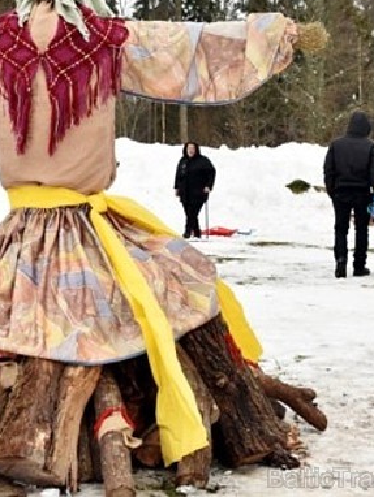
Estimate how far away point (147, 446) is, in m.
3.826
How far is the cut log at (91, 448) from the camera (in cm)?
371.3
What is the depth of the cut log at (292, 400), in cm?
448.8
